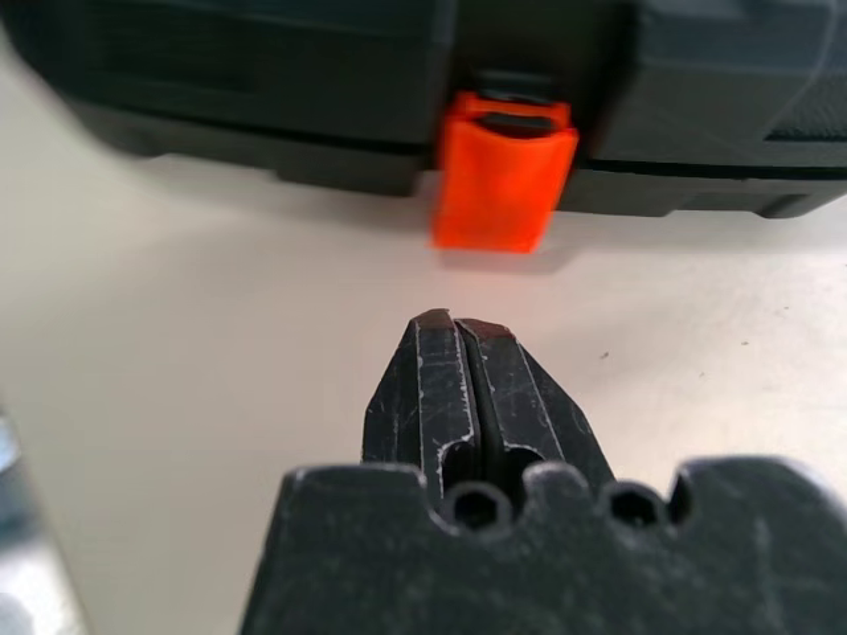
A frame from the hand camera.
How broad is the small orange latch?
2.9 cm

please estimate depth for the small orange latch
11.4 cm

